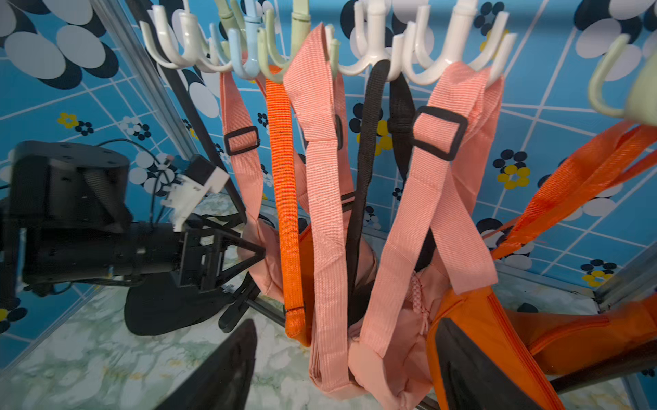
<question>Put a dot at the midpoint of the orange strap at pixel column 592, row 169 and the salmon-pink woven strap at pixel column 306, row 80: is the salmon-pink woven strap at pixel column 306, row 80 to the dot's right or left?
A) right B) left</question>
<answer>B</answer>
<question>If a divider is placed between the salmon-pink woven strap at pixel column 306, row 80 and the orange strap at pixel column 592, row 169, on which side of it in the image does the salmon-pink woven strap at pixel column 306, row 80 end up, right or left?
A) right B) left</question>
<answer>B</answer>
